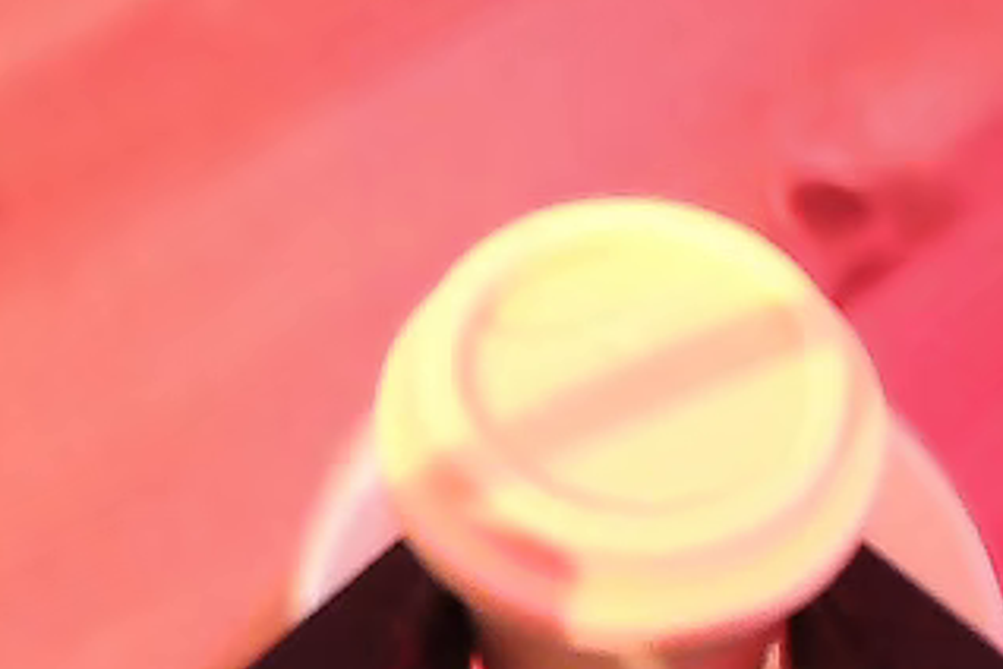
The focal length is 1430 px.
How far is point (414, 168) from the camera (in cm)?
28.1
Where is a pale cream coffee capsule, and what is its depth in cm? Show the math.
Location: (638, 433)
Opposite edges: (443, 283), (782, 623)
Apparent size = sqrt((782 - 443)^2 + (623 - 283)^2) = 480 px
Physical size: about 3.3 cm
Depth = focal length * physical size / apparent size = 1430 * 3.3 / 480 = 9.8 cm
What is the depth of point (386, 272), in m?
0.271
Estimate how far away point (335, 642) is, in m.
0.102
